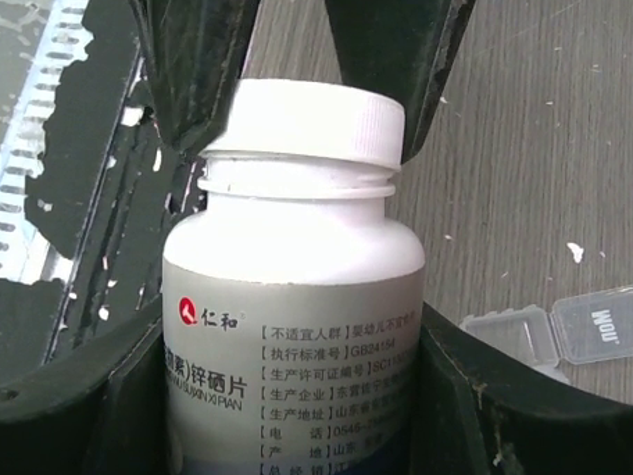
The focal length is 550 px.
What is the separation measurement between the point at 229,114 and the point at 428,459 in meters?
0.072

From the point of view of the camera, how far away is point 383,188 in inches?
3.72

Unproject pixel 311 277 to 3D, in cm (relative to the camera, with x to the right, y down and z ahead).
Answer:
(-0.1, 0.6, 8.3)

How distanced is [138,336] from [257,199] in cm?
4.0

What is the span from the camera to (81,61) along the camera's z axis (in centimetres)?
32.3

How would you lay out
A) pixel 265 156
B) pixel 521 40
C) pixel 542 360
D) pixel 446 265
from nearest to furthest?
pixel 265 156 → pixel 542 360 → pixel 446 265 → pixel 521 40

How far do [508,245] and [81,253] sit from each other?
0.224m

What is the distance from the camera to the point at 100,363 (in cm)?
9.1

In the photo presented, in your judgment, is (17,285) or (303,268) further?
(17,285)

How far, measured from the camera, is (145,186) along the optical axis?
0.982 feet

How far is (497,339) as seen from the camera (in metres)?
0.249

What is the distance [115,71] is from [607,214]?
0.284 metres

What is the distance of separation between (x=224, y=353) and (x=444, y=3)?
7.4 centimetres

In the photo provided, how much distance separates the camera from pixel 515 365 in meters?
0.090

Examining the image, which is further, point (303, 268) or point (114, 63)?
point (114, 63)

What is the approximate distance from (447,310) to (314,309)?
0.656 feet

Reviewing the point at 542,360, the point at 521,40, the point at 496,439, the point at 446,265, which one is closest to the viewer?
the point at 496,439

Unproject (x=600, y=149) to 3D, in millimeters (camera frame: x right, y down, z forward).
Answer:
(149, -46, 288)

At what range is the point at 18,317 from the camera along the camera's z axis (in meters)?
0.282

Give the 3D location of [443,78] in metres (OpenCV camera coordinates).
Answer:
(0.025, -0.031, 0.108)

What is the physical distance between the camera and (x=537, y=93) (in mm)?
299

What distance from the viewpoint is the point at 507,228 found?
280 mm
